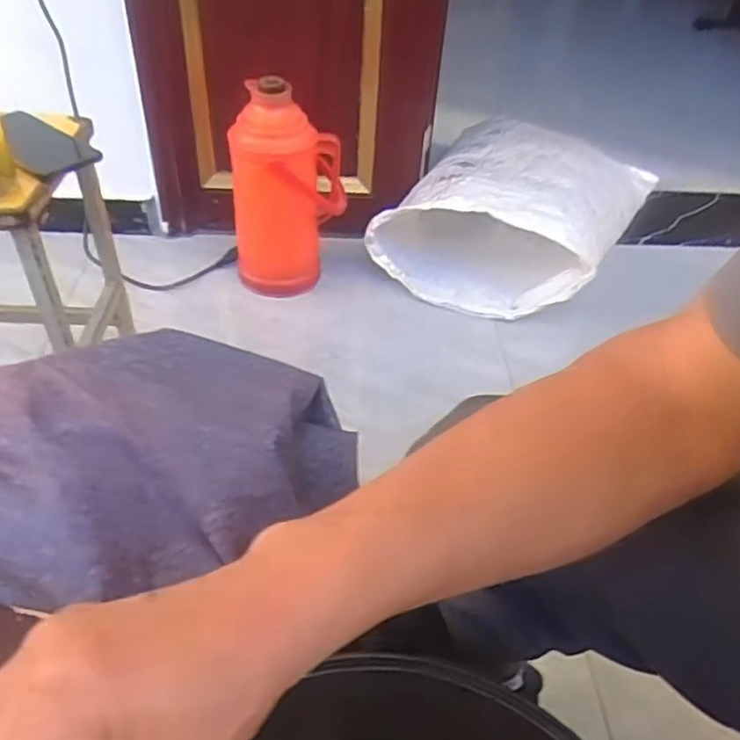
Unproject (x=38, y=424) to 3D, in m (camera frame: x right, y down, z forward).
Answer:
(-0.226, 0.037, 0.461)

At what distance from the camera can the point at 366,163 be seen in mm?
1488

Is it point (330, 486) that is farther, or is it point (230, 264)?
point (230, 264)

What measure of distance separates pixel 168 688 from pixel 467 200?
1.127 meters

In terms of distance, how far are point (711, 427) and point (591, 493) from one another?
0.062m

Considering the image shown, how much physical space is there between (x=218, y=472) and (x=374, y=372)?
2.333 ft

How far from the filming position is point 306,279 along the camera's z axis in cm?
133.6

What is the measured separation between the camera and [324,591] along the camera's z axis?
252 mm

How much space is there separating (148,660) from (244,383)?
0.382 meters

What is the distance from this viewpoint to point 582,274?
3.886ft

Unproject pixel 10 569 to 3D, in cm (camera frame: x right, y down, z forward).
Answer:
(-21.4, 11.8, 40.3)

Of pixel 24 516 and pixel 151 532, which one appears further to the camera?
pixel 151 532

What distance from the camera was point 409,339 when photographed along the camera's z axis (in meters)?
1.250

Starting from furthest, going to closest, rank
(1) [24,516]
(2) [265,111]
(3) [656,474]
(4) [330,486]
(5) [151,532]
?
1. (2) [265,111]
2. (4) [330,486]
3. (5) [151,532]
4. (1) [24,516]
5. (3) [656,474]

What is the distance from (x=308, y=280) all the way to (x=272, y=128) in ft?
1.027

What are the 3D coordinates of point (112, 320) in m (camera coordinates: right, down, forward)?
(-0.390, -0.075, 1.025)

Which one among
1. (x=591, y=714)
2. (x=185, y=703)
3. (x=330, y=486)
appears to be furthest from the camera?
(x=591, y=714)

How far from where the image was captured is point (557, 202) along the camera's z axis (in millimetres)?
1211

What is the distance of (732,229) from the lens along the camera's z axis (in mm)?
1640

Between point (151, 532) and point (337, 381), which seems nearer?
point (151, 532)

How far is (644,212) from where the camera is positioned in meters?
1.619

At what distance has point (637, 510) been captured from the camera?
327mm
